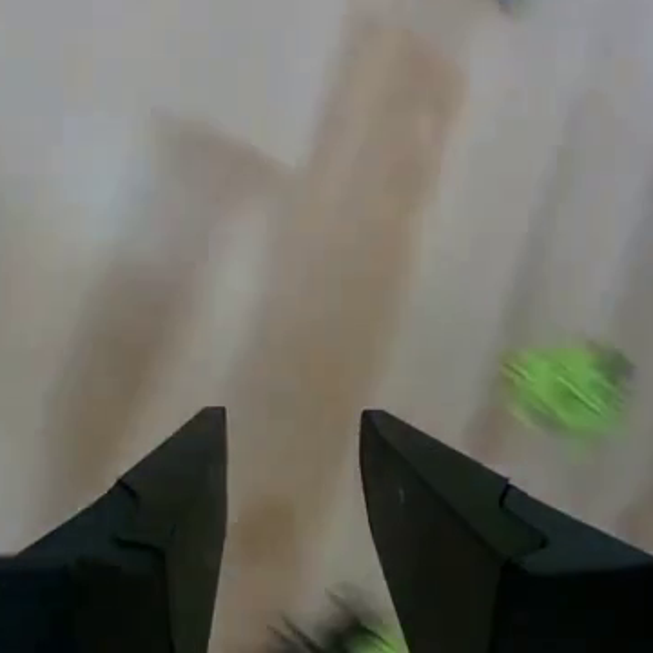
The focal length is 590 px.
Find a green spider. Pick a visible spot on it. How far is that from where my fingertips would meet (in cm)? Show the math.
Where the fingertips would meet: pixel (297, 434), depth ≈ 11.0 cm
Green spider: pixel (565, 385), depth ≈ 20.3 cm
Forward = object depth − fingertip depth = 20.3 − 11.0 = 9.3 cm
Right of the fingertips ≈ 10.2 cm
Down from the fingertips ≈ -0.1 cm
Distance = √(forward² + right² + down²) = √(9.3² + 10.2² + (-0.1)²) = 13.8 cm
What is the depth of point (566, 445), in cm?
21.2
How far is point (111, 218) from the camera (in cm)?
14.3
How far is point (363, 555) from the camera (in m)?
0.186
